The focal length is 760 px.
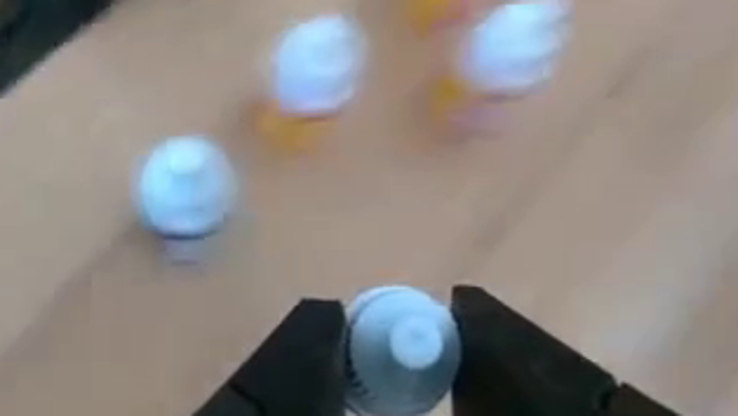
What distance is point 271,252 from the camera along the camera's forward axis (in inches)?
7.02

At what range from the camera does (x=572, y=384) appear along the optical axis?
0.077 m

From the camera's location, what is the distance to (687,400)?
191 millimetres

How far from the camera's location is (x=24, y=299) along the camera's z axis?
0.537 ft

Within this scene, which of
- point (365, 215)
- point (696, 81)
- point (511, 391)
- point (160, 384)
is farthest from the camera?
point (696, 81)

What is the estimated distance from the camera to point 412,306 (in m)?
0.095

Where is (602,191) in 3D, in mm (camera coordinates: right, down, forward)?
(60, -4, 202)

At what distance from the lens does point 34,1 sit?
181mm

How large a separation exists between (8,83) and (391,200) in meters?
0.096

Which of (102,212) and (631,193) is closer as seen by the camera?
(102,212)

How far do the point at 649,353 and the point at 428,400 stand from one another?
11.6cm

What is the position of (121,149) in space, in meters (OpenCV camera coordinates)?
(-0.059, -0.014, 0.177)

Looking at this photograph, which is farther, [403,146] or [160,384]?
[403,146]

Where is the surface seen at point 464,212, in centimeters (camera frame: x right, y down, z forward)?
(2.3, 0.1, 19.2)

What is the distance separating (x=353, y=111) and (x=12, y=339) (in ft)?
0.314

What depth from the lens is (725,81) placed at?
0.720 ft

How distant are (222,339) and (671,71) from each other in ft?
0.469

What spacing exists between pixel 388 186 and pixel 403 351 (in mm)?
100

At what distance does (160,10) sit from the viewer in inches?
7.39

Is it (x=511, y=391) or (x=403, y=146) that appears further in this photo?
(x=403, y=146)

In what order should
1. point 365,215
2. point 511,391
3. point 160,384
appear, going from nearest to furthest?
1. point 511,391
2. point 160,384
3. point 365,215

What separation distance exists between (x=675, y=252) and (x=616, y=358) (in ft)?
0.110

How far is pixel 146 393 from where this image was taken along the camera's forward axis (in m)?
0.164
